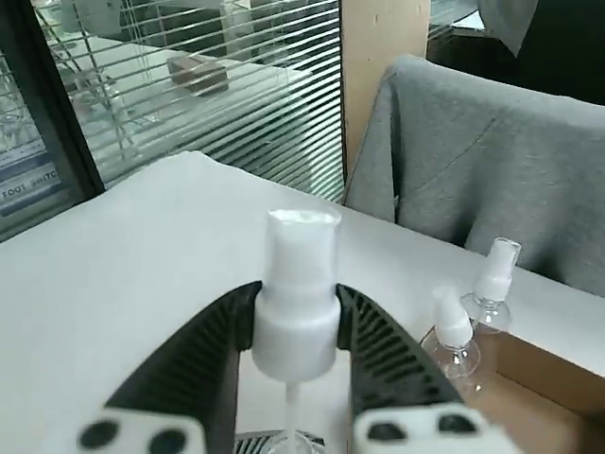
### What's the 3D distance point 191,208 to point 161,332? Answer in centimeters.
Roughly 21.4 cm.

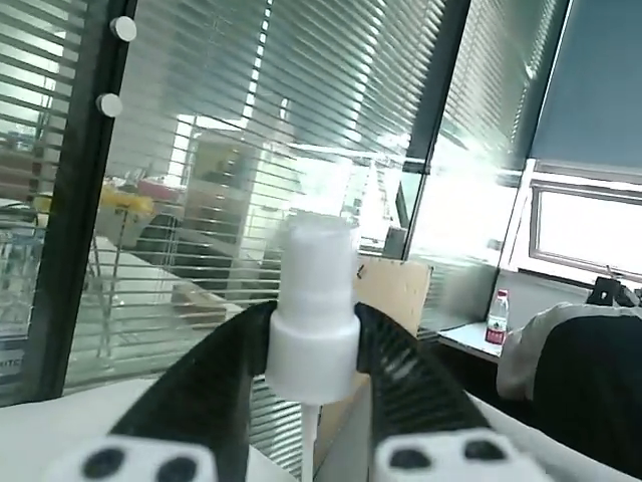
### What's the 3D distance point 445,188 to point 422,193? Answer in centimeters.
Roughly 13.4 cm.

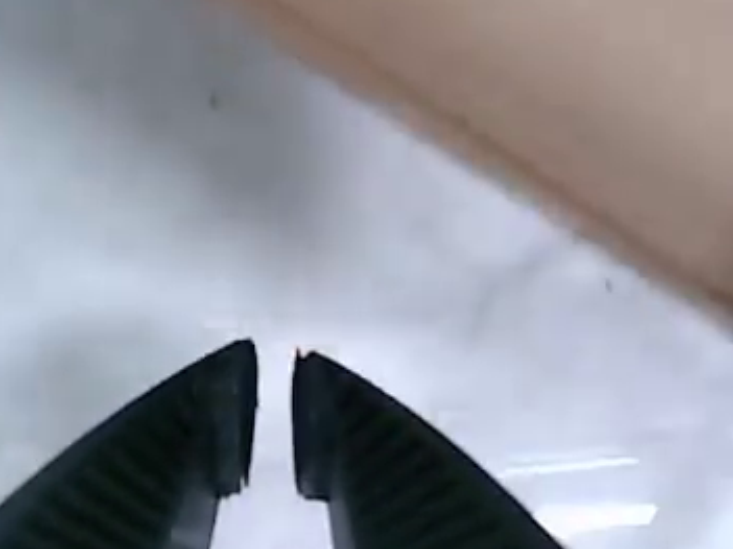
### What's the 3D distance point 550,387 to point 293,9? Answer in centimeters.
Roughly 7.0 cm.

